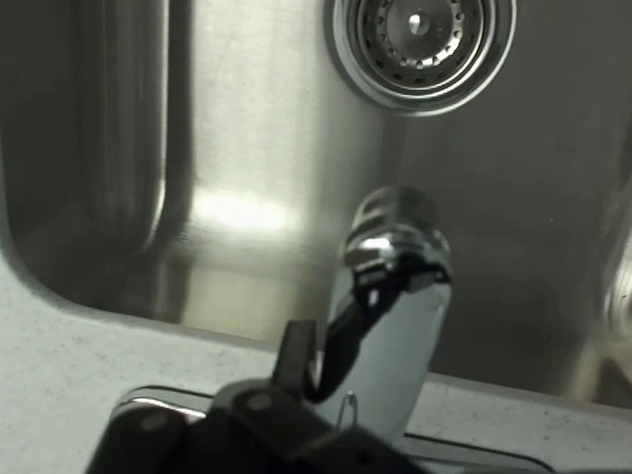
The camera is separated from the surface at (25, 79) by thirty-three centimetres.
distance from the surface at (609, 172) to the surface at (72, 407) is roughly thirty-seven centimetres
The distance separating the surface at (376, 61) and the surface at (25, 79) is roughly twenty-one centimetres.
The estimated depth of the surface at (76, 280) from the camera is thirty-six centimetres.
